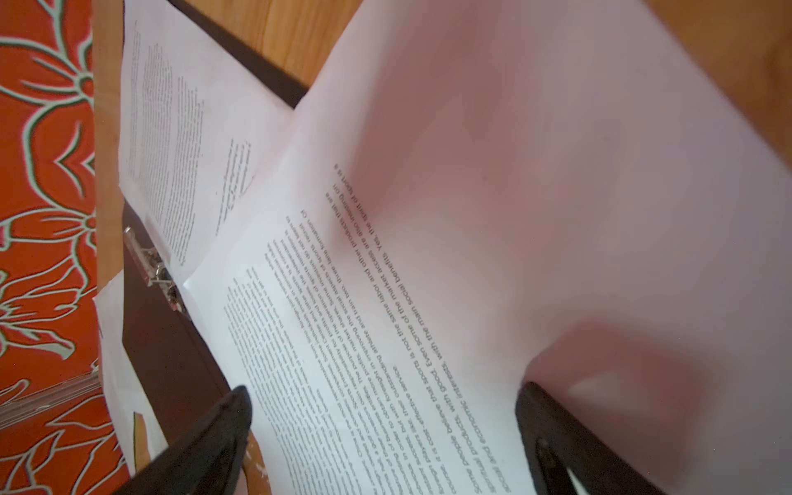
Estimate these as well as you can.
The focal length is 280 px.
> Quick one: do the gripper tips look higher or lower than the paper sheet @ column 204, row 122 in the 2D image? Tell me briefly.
In the 2D image, the gripper tips appear lower than the paper sheet @ column 204, row 122.
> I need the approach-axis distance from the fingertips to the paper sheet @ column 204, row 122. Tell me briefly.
Estimated 15 cm.
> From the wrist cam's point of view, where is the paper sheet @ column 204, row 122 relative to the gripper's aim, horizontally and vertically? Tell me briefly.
13 cm to the left and 7 cm up, roughly.
